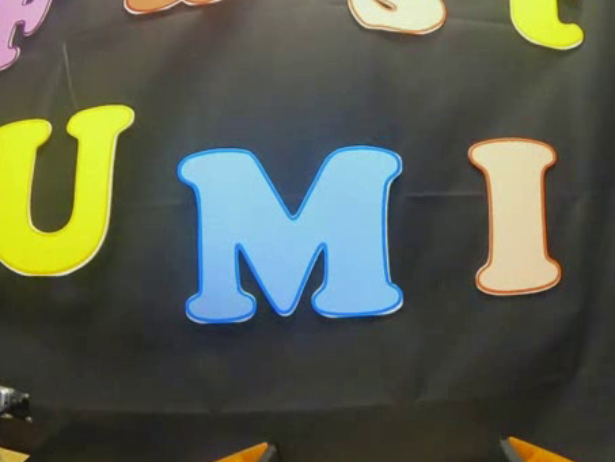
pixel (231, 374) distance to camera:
660 millimetres
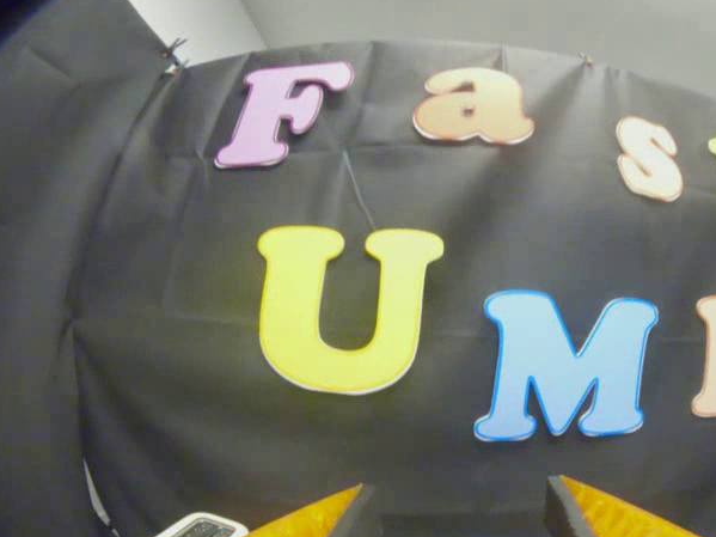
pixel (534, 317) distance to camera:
621 millimetres
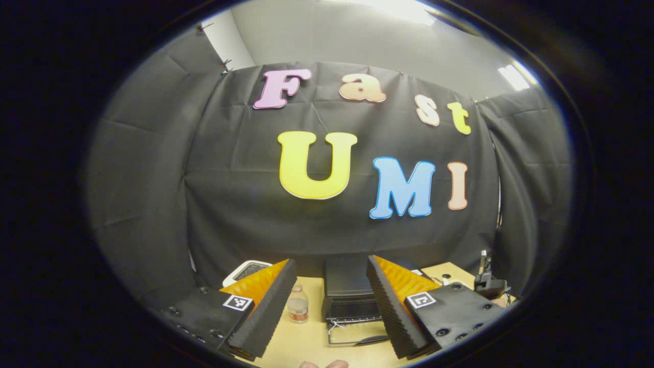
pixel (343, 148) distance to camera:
698 millimetres
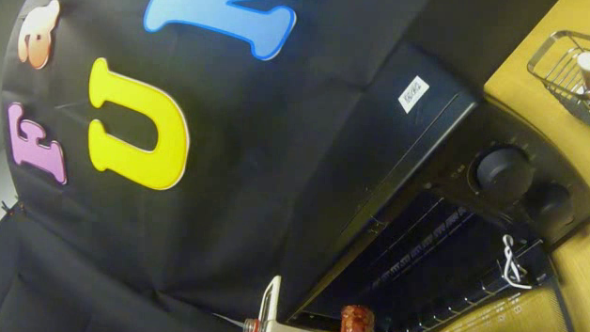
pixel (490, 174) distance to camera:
153 millimetres
